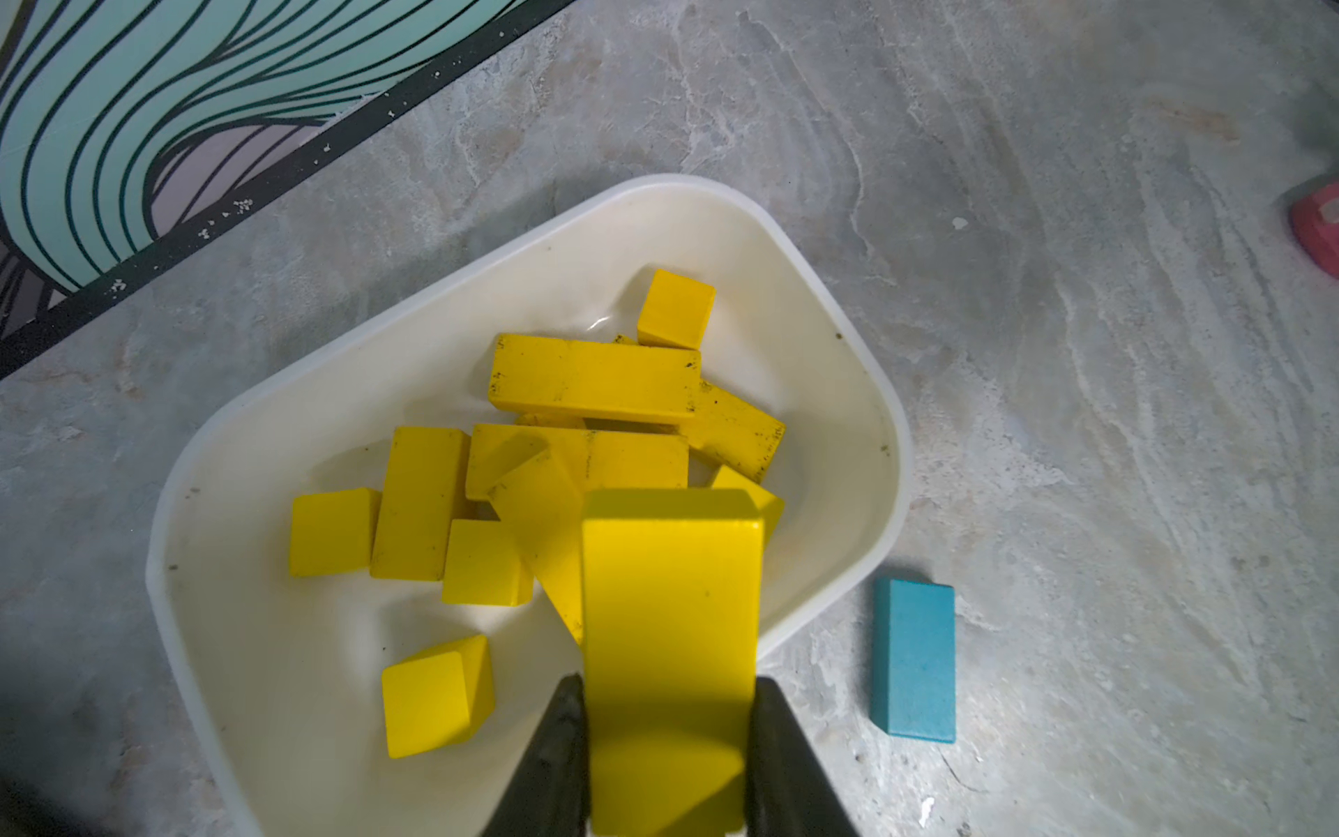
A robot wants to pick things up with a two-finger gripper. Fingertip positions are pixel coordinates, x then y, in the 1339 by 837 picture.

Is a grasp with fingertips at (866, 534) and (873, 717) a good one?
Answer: No

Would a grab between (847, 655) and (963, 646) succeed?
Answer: Yes

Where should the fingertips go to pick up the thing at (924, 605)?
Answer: [[848, 644], [963, 661]]

